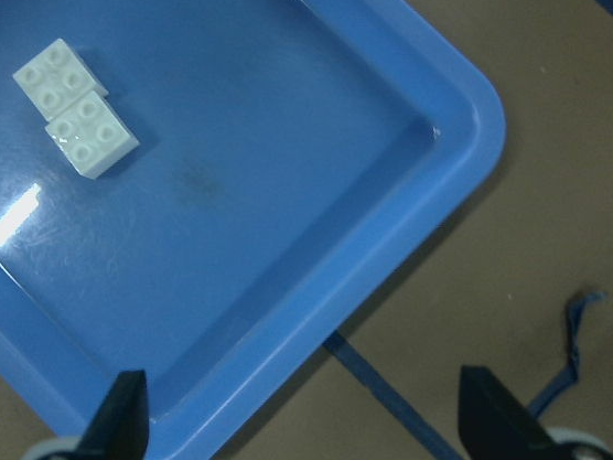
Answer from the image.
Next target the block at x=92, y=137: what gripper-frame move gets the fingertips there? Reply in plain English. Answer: Travel 10 cm to the left, 8 cm up and 11 cm forward.
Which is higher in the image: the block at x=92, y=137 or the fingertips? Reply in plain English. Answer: The block at x=92, y=137 is higher in the image.
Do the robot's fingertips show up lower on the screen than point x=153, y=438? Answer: No.
